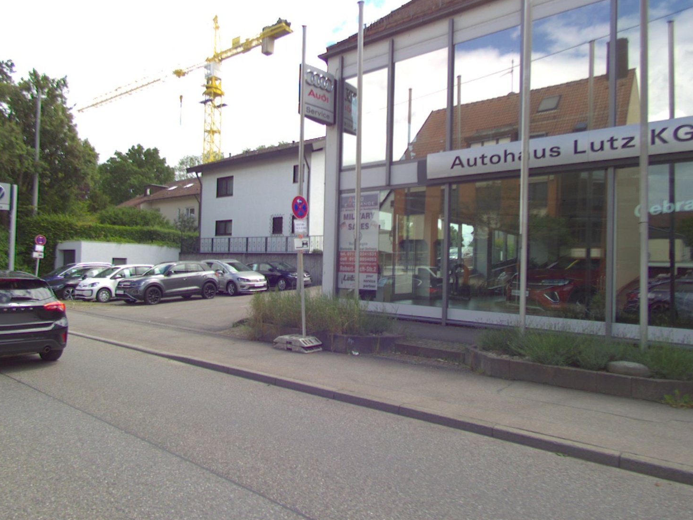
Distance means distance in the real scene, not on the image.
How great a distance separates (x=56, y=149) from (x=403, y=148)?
26.7m

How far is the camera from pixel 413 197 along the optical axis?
12.4m

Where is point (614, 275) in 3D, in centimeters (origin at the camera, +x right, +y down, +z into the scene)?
(440, 25, 826)

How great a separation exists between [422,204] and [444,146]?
212 inches

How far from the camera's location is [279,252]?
27.7 meters

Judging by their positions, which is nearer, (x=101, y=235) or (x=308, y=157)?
(x=308, y=157)

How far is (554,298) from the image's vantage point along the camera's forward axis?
9.77 meters

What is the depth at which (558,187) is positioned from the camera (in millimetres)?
12551

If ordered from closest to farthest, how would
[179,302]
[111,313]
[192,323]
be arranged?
[192,323] < [111,313] < [179,302]

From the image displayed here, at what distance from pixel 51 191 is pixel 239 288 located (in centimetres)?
1772

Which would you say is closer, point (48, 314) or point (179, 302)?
point (48, 314)

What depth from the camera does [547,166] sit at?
8.82 m

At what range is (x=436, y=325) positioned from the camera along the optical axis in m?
9.85

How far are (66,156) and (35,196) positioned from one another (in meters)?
3.06

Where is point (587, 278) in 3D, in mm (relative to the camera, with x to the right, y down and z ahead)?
(4143, 308, 8631)

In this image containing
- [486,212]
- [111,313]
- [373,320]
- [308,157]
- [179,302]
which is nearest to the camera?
[373,320]

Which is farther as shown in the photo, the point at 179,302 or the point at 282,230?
the point at 282,230

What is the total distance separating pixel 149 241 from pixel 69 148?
775cm

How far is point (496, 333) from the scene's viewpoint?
29.5 ft

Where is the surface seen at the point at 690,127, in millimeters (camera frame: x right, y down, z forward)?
(5047, -1903, 7460)

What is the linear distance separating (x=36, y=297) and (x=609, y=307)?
8.91 meters

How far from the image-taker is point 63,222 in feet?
91.2

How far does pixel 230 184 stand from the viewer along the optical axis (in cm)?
3128
